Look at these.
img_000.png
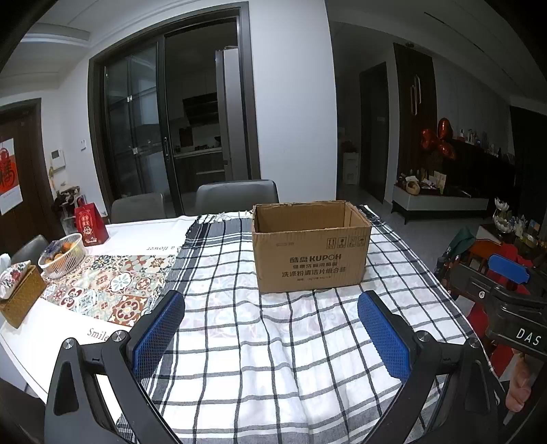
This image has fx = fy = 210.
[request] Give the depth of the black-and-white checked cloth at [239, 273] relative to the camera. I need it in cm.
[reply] 51.5
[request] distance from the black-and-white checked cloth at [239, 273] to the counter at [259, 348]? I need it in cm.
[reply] 22.3
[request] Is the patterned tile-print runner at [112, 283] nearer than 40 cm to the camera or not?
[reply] No.
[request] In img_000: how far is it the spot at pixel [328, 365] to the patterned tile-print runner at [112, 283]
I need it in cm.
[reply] 59.4
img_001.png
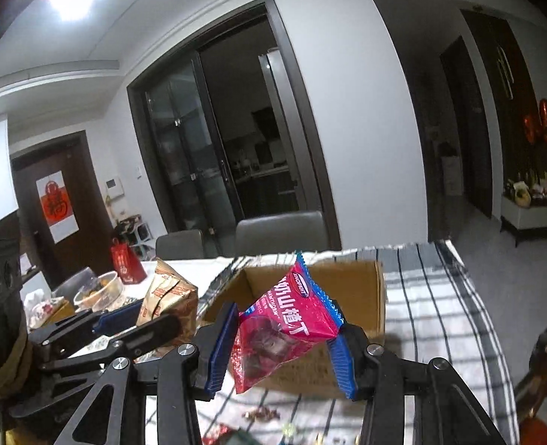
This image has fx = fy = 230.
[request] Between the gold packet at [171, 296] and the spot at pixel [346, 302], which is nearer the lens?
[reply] gold packet at [171, 296]
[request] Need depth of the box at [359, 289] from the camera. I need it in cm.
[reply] 32.8
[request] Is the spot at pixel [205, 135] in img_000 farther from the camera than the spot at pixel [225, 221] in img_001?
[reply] Yes.
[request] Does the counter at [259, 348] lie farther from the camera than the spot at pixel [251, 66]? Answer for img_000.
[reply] No.
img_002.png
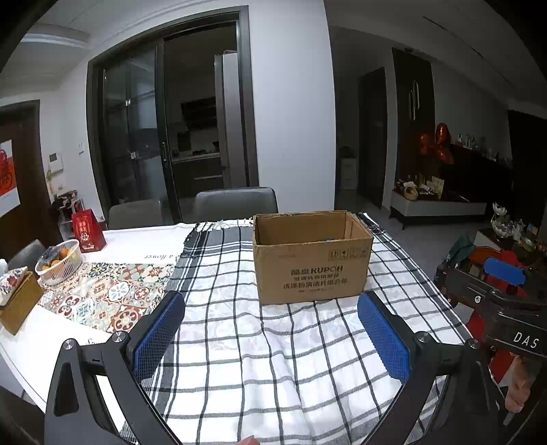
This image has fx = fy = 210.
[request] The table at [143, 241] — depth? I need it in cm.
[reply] 73.3
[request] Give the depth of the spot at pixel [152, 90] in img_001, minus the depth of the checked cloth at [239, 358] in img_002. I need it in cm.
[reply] 137.0
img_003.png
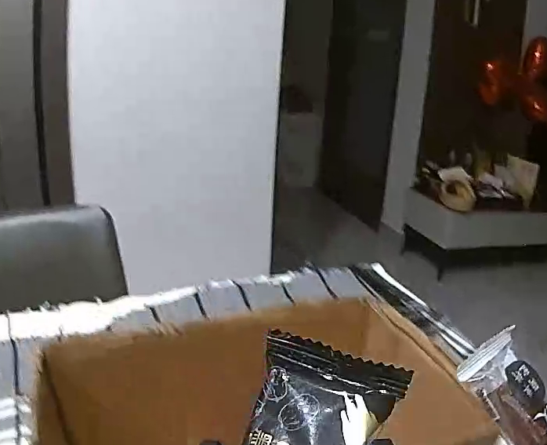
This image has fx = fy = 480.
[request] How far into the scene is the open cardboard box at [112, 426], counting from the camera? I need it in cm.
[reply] 28.8
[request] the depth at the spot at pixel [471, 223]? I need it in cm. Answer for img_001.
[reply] 182.2
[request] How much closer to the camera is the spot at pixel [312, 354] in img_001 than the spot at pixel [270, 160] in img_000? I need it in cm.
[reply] 127.2
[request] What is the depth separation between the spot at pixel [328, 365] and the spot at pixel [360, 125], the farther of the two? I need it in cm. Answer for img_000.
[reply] 284.9
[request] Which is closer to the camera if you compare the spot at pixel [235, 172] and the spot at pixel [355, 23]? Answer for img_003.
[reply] spot at pixel [235, 172]
